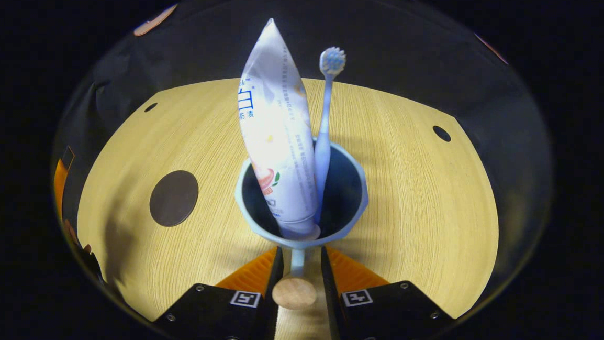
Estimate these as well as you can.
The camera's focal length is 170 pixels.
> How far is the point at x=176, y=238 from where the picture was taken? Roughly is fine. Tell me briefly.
Maybe 164mm.
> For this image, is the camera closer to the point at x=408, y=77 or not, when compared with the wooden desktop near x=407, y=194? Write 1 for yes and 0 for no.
0
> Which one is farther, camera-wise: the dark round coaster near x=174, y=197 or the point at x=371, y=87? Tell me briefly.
Farther: the point at x=371, y=87
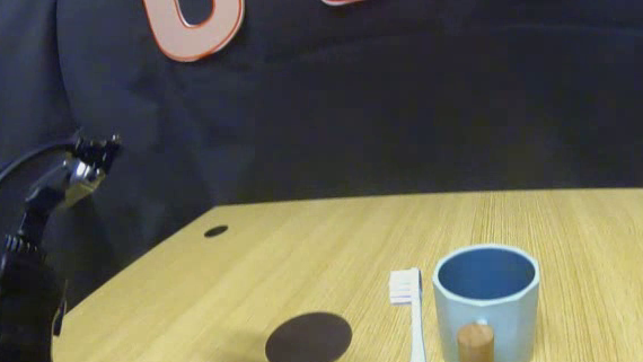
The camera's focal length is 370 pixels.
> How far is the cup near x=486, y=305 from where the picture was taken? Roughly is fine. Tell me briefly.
Maybe 208mm.
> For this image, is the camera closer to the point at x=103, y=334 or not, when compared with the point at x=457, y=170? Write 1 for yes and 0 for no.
1
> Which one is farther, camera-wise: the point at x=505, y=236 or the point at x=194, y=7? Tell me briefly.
Farther: the point at x=194, y=7
